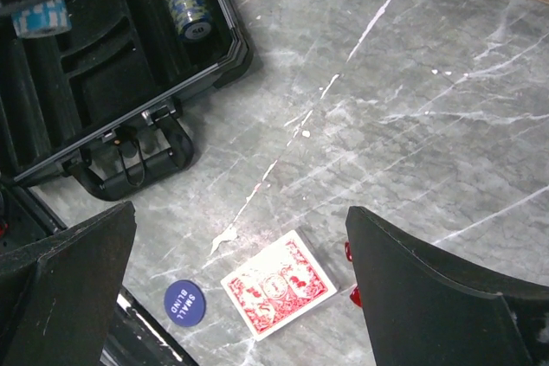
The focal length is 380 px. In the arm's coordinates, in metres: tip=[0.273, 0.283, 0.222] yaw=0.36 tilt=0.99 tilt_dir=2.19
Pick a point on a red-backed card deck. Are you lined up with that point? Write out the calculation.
Red-backed card deck: pixel (278, 285)
Spot straight below the gripper: (331, 200)
Offset right in the image ≈ -0.046 m
Offset up in the image ≈ -0.077 m
Image right, in the arm's axes = (cos(yaw), sin(yaw)) = (cos(0.36), sin(0.36)) = (0.936, 0.352)
Image up, in the arm's axes = (-sin(yaw), cos(yaw)) = (-0.352, 0.936)
Move = offset right · image right + offset up · image up = -0.046 · (0.936, 0.352) + (-0.077) · (-0.352, 0.936) = (-0.016, -0.088) m
Goal = tip + move = (0.273, 0.283) + (-0.016, -0.088) = (0.257, 0.195) m
Length of the move = √((-0.016)² + (-0.088)²) = 0.089 m
Lined up (within 0.02 m)? 0.089 ≥ 0.02, so no
